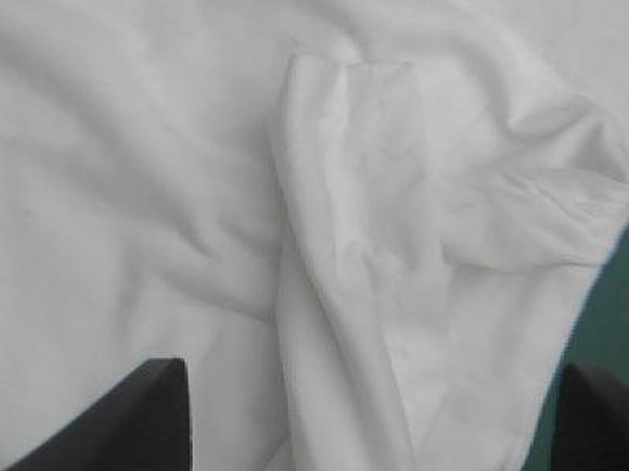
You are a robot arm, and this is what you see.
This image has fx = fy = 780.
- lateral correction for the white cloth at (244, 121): 4 cm to the left
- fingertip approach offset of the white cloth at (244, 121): 17 cm
